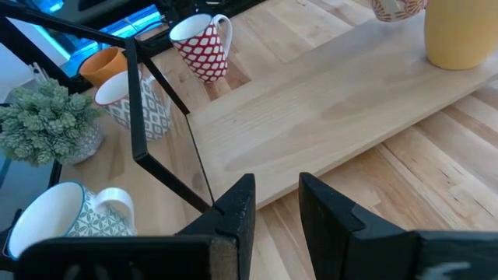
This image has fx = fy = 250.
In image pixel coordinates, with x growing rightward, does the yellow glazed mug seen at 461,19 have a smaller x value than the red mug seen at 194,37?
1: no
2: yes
1
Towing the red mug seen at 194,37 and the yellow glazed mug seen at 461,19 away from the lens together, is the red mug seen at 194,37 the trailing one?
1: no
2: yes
1
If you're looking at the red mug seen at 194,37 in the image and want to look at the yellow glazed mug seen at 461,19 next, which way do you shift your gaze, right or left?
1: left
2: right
2
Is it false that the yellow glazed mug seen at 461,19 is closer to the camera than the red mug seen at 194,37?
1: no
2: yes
1
